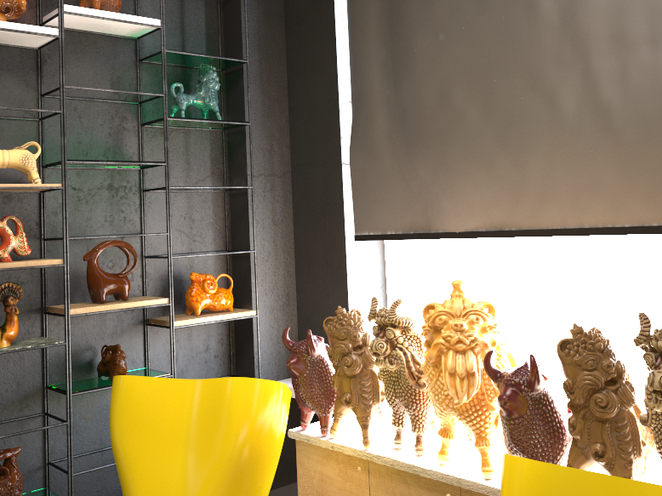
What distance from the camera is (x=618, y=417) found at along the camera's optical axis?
216 centimetres

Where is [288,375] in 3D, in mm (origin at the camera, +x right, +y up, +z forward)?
(-233, -693, 4230)

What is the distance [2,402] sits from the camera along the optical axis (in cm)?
345

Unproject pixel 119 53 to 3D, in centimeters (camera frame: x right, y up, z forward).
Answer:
(-107, 99, 377)

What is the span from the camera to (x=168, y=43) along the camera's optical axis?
155 inches

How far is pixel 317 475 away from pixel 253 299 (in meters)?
1.15

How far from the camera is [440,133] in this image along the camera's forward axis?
11.0 feet

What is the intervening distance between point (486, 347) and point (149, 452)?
1202 mm

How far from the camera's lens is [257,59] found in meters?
4.10

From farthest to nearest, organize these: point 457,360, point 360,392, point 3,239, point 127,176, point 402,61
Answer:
point 127,176
point 402,61
point 3,239
point 360,392
point 457,360

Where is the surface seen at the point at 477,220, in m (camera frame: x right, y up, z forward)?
(0.64, 0.12, 3.26)

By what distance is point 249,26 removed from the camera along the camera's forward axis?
4.06 metres

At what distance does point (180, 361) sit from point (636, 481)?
287 centimetres

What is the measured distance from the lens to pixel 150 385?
2.74m

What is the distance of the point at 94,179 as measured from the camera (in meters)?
3.70

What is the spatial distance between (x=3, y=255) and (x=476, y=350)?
2.05m

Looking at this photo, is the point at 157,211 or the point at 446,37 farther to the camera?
the point at 157,211

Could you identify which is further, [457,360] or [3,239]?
[3,239]

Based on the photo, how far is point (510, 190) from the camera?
3.11 m

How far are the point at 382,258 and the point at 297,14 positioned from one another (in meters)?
1.44

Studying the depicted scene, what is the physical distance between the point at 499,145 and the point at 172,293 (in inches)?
66.6

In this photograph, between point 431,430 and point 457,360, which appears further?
point 431,430

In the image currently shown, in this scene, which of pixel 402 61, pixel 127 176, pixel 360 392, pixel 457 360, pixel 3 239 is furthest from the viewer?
pixel 127 176
